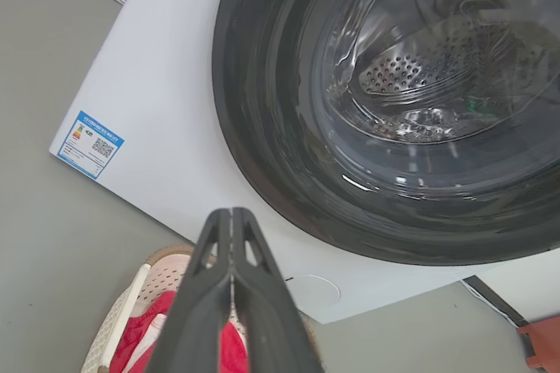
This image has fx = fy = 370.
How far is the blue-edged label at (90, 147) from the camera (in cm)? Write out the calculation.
Real span ≈ 7.3 cm
Endpoints: (69, 133), (110, 161)
Span in pixels = √((110 − 69)² + (161 − 133)²) = 50 px
Distance = focal length × real span ÷ span in pixels = 370 × 7.3 ÷ 50 = 54.0 cm
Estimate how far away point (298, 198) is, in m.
0.48
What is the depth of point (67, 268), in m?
0.53
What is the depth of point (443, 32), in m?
0.38
